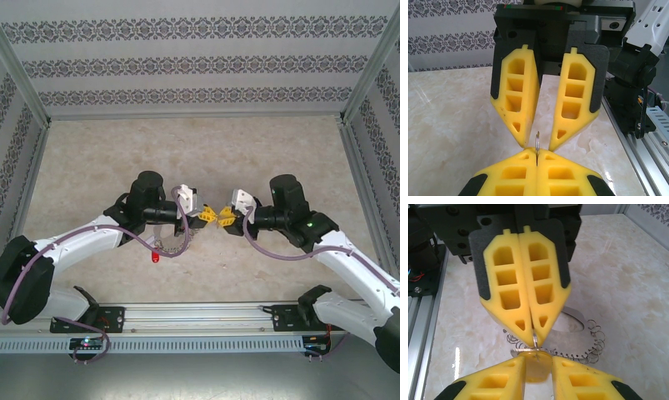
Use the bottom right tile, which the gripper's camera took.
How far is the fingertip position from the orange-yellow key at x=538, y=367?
0.2 inches
